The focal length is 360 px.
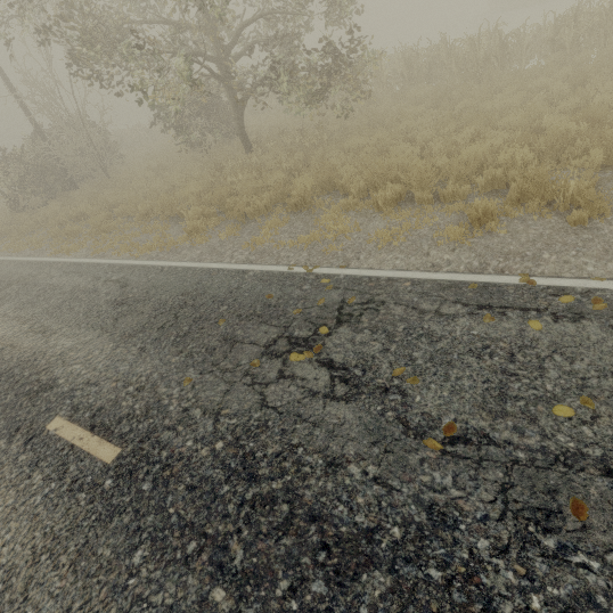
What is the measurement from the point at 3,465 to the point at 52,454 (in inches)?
27.0

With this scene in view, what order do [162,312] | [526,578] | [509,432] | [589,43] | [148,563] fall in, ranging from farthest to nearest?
[589,43] > [162,312] > [148,563] > [509,432] > [526,578]

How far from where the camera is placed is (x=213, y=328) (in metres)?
5.58

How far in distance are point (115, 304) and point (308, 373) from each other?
4.88 m

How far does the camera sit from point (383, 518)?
111 inches

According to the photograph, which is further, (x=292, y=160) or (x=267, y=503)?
(x=292, y=160)

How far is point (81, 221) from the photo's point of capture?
14216 mm

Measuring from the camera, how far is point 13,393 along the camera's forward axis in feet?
19.4

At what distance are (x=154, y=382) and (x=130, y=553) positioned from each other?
207cm

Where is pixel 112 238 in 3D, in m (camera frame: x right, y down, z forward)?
(-6.02, -2.17, 11.67)

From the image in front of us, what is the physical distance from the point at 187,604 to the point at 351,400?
6.58 feet

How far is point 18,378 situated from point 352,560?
6.07m

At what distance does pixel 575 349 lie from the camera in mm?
3364

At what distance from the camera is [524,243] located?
5111 mm

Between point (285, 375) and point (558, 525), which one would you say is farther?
point (285, 375)

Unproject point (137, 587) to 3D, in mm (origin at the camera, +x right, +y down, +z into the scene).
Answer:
(-1313, 2189, 3104)

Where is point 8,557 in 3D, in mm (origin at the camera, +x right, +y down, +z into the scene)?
(-2753, 2316, 3734)

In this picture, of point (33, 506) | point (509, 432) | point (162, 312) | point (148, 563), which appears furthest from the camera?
point (162, 312)

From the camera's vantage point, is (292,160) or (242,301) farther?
(292,160)

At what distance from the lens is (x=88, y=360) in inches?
235

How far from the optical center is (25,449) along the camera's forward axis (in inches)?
190

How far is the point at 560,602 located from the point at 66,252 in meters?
13.3

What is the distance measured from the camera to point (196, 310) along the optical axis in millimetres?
6175
